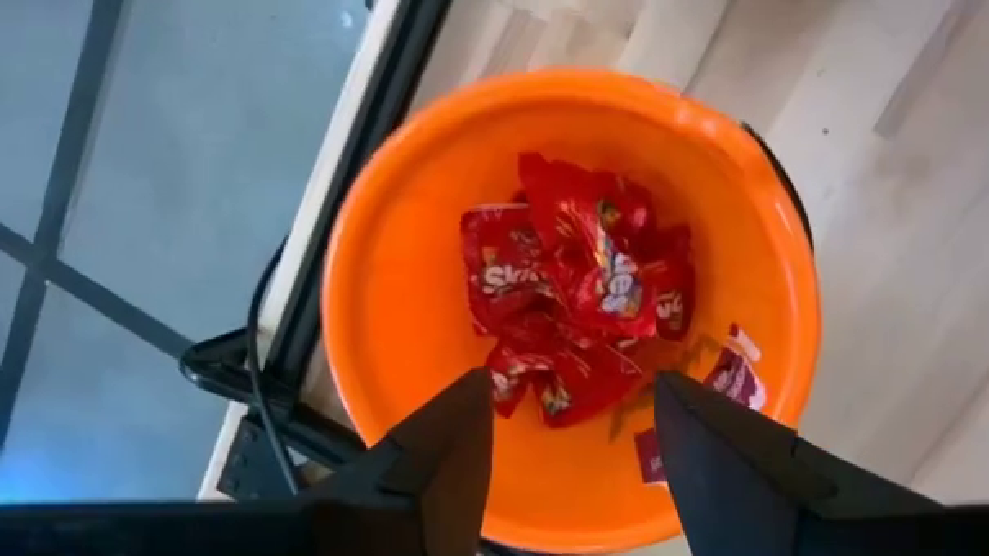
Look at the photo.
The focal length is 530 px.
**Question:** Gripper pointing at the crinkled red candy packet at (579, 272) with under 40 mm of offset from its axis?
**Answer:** Yes.

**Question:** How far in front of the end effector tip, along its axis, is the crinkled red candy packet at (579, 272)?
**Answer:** About 11.7 cm.

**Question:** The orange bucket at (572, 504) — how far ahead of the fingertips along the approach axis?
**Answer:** About 7.0 cm.

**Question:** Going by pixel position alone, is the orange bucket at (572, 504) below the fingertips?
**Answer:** Yes.

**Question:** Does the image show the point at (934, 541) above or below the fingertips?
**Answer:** Below.

